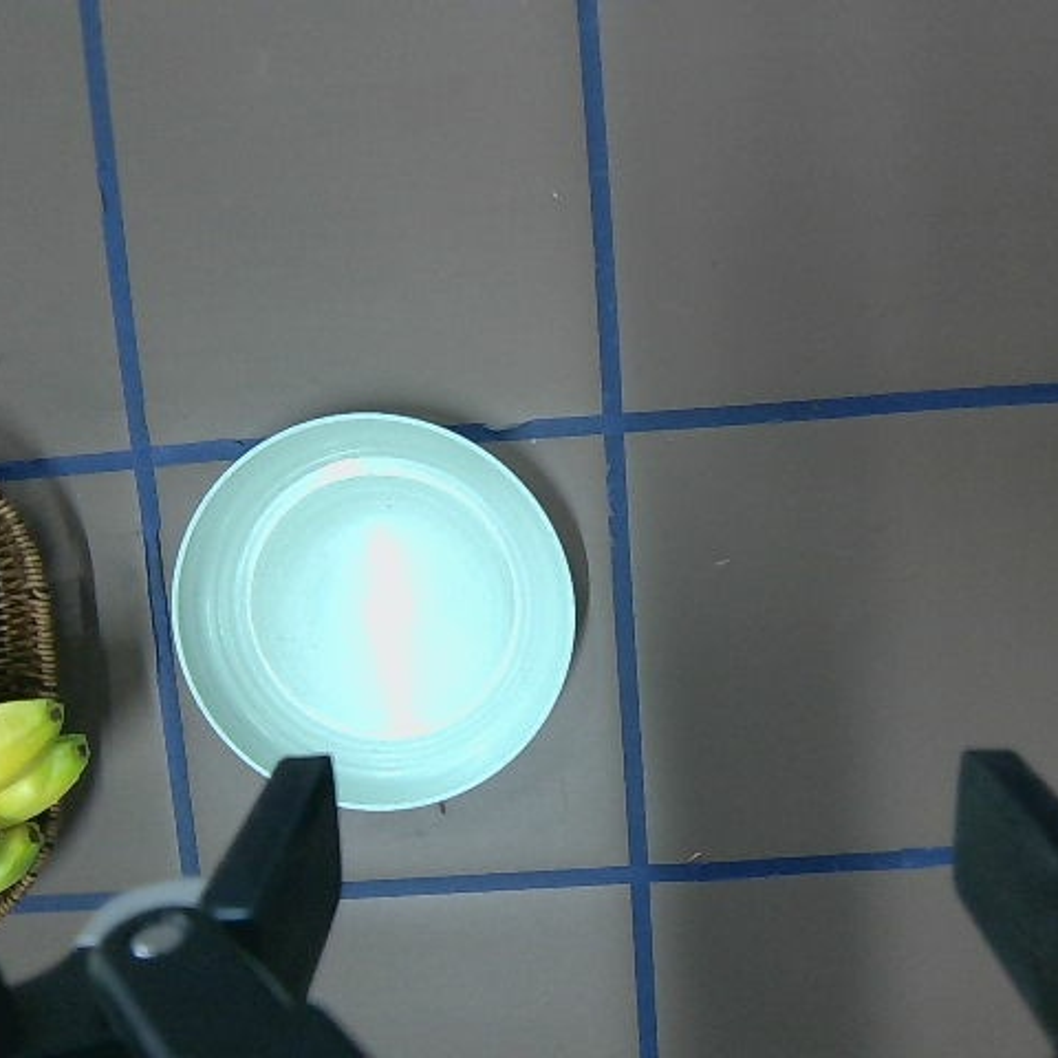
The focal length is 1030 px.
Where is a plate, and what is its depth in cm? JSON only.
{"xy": [373, 585], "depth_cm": 51.9}
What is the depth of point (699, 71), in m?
0.487
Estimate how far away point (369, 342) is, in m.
0.508
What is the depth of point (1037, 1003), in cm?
11.9
